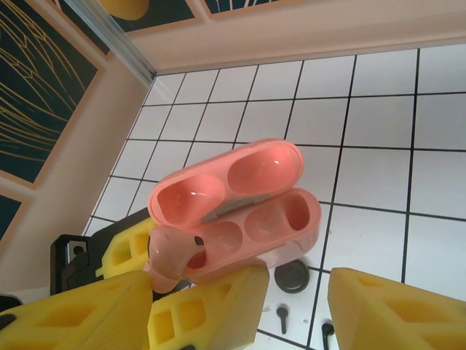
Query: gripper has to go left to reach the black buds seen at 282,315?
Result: Nope.
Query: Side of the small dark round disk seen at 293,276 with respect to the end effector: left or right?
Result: Right.
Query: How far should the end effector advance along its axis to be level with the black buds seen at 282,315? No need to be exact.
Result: Around 0.20 meters.
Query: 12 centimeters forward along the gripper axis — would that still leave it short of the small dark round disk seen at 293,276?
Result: Yep.
